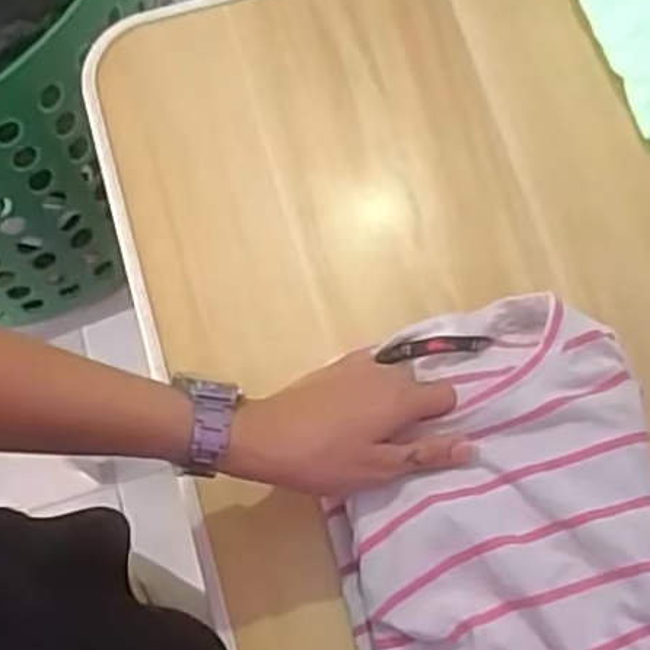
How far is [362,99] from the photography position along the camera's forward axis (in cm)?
58.5

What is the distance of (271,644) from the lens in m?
0.476

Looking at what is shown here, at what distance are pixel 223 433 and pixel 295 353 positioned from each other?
124 millimetres

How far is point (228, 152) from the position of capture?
0.577m

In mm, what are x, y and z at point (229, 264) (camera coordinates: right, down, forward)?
(-54, -33, 552)

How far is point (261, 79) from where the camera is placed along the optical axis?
59.5 cm

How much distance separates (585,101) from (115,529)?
1.227 feet

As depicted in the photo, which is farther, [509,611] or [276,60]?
[276,60]

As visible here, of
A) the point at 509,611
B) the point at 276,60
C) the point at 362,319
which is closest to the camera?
the point at 509,611

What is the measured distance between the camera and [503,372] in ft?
1.578

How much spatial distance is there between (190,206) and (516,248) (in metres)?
0.196

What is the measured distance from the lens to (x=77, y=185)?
2.591 feet

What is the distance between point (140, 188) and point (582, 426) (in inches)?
11.74

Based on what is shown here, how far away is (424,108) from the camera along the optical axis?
57.9cm

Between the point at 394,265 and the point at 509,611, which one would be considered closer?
the point at 509,611

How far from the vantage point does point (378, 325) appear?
540mm

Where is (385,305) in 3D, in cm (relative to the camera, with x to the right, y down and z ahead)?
(3.7, -1.0, 54.4)

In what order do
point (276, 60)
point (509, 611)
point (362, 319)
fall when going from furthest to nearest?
point (276, 60) → point (362, 319) → point (509, 611)

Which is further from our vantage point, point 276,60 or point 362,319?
point 276,60

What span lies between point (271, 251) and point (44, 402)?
201 millimetres

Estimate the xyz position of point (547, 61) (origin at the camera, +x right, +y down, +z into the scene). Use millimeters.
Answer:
(140, -162, 578)

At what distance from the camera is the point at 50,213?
0.786m

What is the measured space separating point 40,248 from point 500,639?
1.815 feet
